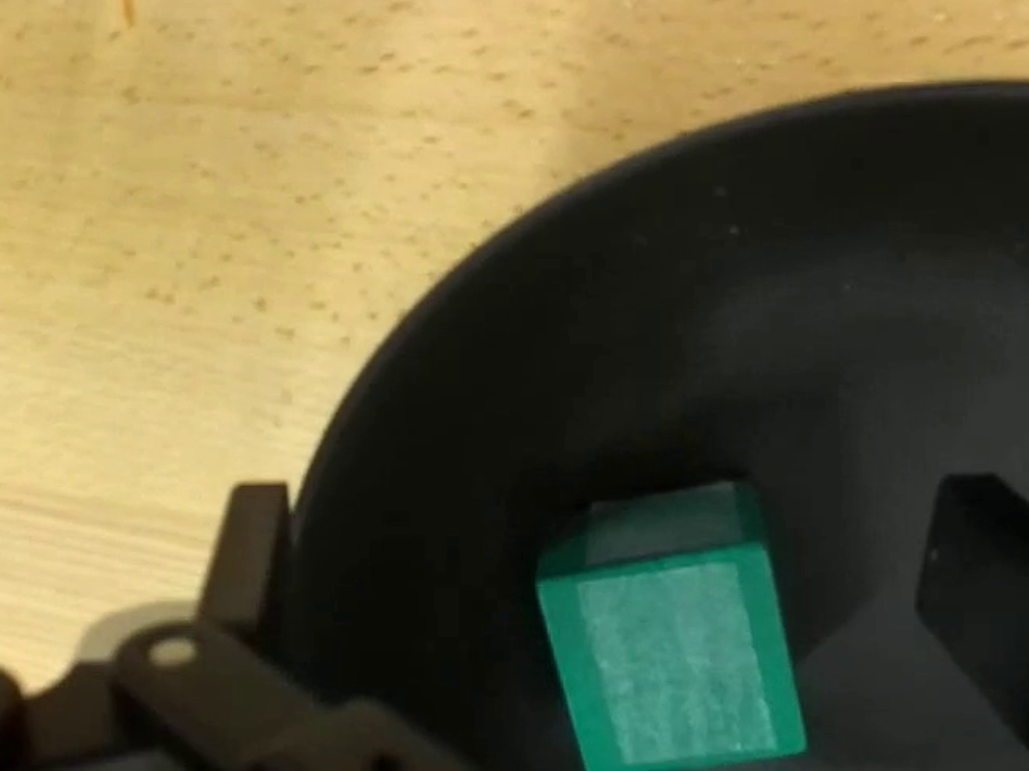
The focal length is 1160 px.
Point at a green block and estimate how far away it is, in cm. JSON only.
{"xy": [655, 585], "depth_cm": 18.5}
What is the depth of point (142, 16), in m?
0.21
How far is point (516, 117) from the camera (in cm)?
19.5
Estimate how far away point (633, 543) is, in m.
0.19
